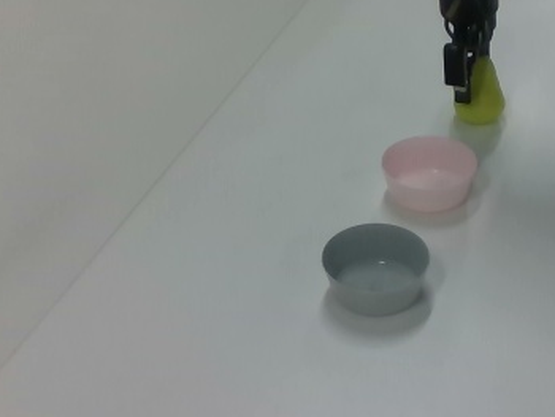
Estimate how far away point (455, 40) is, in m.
1.224
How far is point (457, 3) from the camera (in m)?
1.199
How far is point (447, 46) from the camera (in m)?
1.214
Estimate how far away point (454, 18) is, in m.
1.216
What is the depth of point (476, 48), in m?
1.243
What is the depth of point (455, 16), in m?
1.213
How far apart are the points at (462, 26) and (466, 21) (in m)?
0.009
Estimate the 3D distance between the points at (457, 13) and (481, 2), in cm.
3.3
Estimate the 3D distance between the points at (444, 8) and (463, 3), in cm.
3.1
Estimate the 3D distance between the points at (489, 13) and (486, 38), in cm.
9.9
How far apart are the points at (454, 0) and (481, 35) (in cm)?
6.9
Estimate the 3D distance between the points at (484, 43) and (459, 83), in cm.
11.1
